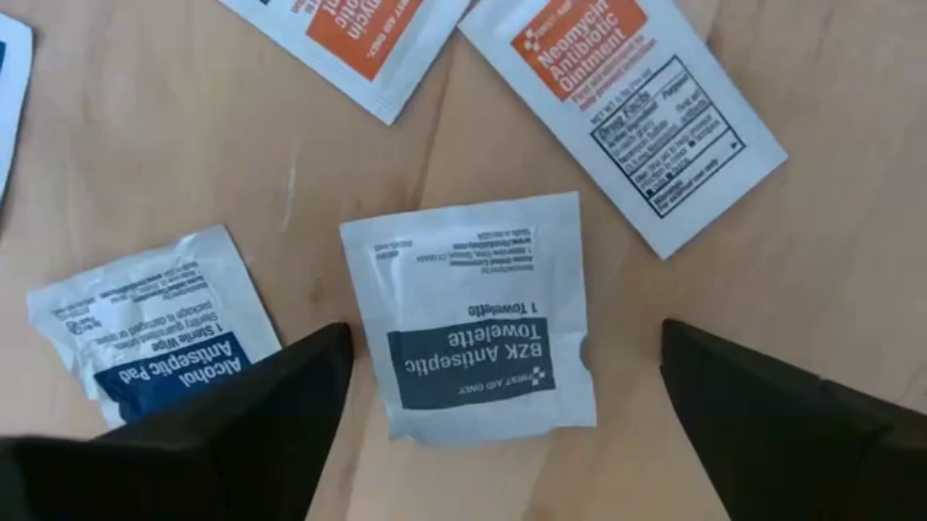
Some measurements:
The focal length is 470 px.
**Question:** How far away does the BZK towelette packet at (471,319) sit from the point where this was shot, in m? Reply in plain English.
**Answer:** The BZK towelette packet at (471,319) appears at a camera distance of 0.10 metres.

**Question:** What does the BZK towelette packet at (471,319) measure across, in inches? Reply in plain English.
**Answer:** A gripper closing on the BZK towelette packet at (471,319) needs an opening of about 2 inches.

